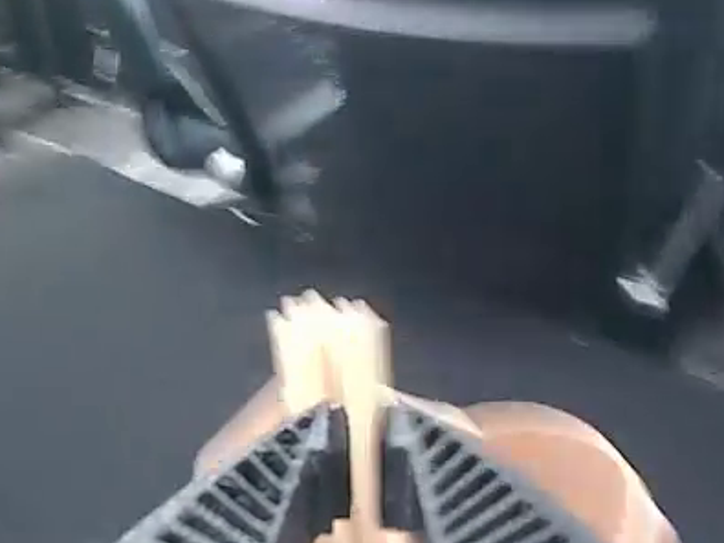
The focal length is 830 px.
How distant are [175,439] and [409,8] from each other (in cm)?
29.1

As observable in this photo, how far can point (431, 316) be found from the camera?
53.3 centimetres

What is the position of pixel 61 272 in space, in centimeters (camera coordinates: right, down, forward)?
(-20.6, 0.1, 58.7)

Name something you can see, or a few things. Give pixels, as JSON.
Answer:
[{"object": "cup", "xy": [570, 477]}]

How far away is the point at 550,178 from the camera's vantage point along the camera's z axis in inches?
22.07

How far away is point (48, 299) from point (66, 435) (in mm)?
117

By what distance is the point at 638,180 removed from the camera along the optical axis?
1.812 feet

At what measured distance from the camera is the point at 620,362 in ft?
1.622

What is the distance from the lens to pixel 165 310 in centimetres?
55.3

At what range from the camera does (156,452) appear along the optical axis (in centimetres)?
47.3

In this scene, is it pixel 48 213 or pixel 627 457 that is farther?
pixel 48 213

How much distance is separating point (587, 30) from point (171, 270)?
31.4 centimetres

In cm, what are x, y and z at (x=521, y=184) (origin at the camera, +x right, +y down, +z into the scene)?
(11.1, -6.0, 57.1)

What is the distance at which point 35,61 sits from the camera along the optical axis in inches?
96.06

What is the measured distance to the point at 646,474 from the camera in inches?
17.22

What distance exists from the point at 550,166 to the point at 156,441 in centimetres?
30.4

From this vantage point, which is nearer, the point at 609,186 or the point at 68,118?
the point at 609,186
